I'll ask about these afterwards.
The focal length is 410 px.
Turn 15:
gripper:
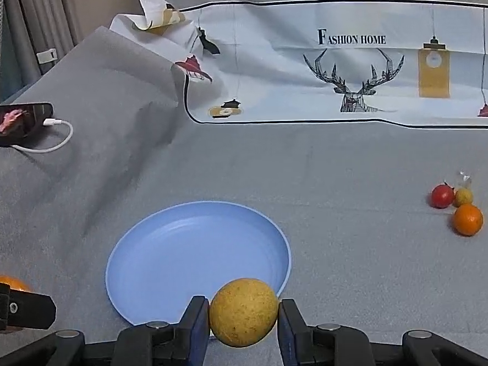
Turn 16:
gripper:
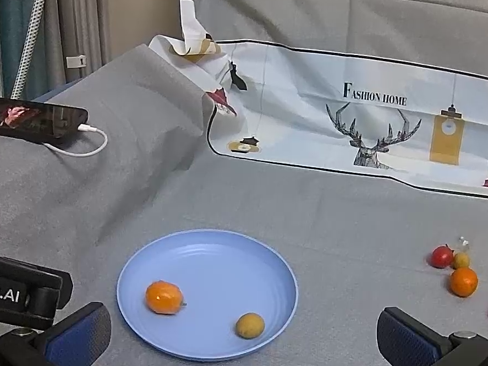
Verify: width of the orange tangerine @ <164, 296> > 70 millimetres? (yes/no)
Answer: no
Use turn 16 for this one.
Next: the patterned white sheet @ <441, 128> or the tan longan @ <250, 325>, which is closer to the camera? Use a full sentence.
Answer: Of the patterned white sheet @ <441, 128> and the tan longan @ <250, 325>, the camera is closer to the tan longan.
